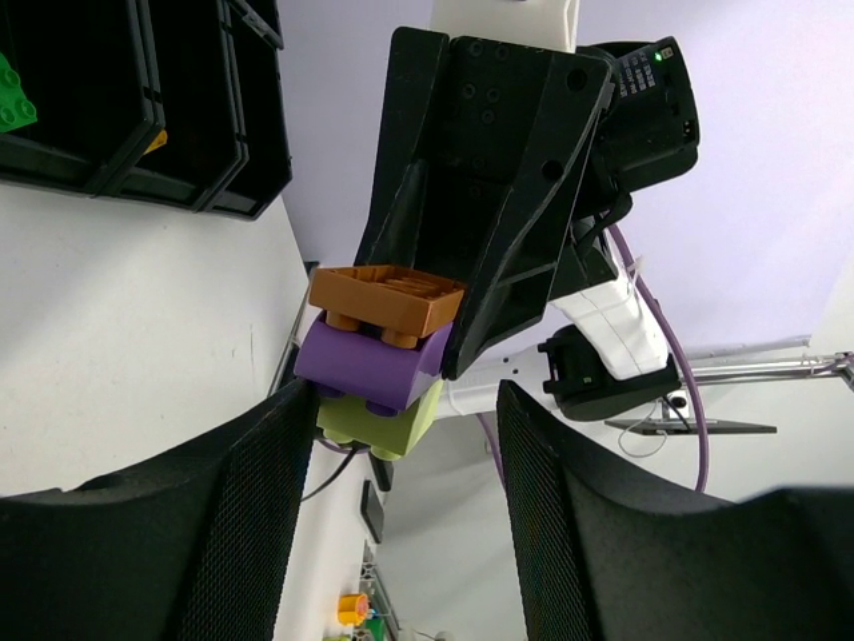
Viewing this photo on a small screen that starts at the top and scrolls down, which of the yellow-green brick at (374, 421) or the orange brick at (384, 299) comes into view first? The orange brick.
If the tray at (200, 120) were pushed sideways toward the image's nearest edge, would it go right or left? Left.
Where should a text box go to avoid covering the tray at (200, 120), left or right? Right.
